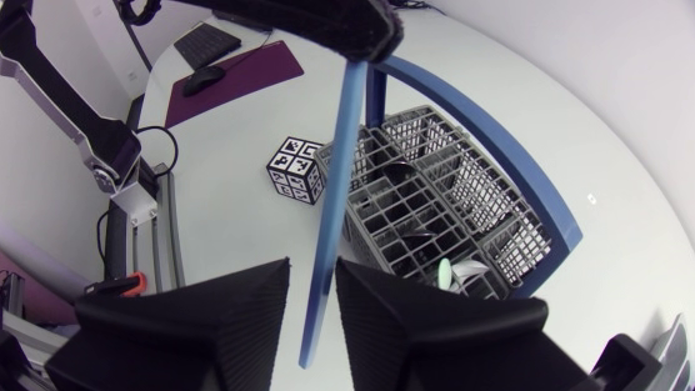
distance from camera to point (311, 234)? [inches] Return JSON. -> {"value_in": 14.3}
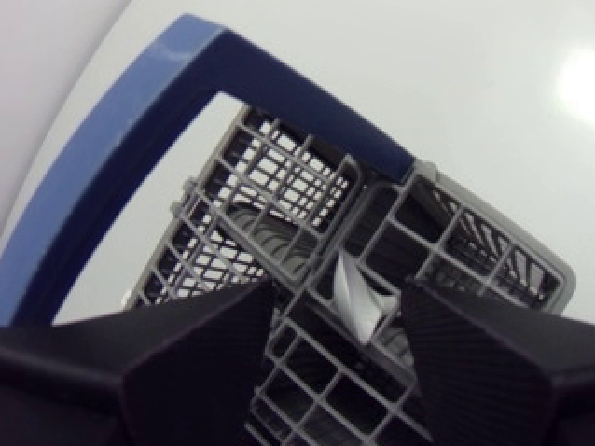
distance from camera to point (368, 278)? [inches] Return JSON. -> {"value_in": 5.4}
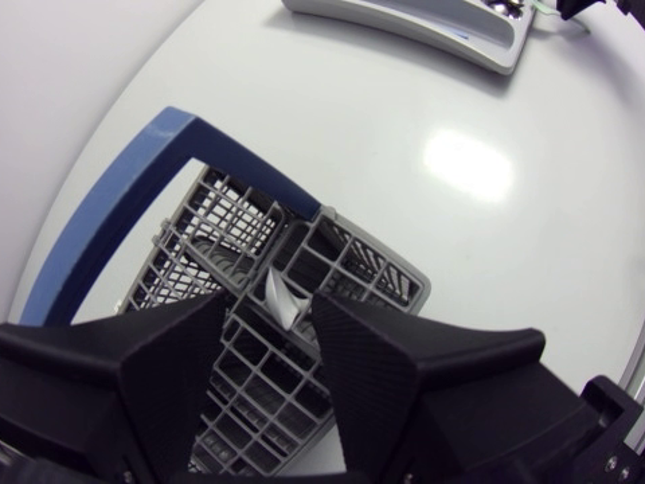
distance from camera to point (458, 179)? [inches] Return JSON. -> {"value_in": 9.8}
